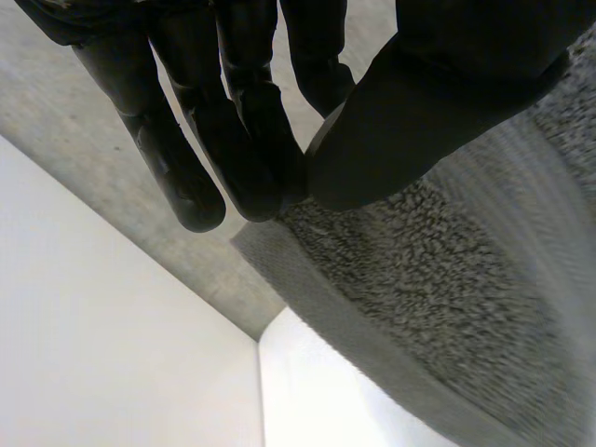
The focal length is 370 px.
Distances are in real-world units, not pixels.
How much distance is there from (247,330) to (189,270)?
18.3cm

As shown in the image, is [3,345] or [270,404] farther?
[270,404]

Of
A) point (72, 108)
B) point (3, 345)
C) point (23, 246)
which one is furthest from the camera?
point (72, 108)

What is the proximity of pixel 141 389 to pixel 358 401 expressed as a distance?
0.893 feet

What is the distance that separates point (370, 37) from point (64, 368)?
0.74 meters

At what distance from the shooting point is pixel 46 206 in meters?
0.62

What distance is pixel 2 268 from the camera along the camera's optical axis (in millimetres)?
465

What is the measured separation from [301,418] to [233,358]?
21.4cm

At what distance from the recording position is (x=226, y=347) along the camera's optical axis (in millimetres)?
683

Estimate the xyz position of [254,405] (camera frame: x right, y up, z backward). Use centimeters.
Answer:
(-7.2, -29.2, -59.3)

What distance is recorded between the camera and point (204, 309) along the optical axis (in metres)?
0.74

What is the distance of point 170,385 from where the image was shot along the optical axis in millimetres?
499

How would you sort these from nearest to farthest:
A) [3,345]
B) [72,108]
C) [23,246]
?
[3,345] < [23,246] < [72,108]

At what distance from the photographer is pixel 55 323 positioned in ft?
1.48

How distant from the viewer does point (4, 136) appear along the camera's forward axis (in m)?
0.66

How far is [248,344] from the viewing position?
2.503 feet

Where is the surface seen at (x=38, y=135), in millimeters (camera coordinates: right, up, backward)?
(-479, 168, -666)

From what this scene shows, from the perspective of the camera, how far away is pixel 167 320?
61.6 cm

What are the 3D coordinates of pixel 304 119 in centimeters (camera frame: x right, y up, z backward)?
(1.2, 21.4, -73.2)

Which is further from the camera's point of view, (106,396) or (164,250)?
(164,250)

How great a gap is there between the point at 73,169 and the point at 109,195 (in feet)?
0.26

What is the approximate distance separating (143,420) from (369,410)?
0.861 ft

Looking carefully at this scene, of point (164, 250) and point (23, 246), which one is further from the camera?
point (164, 250)
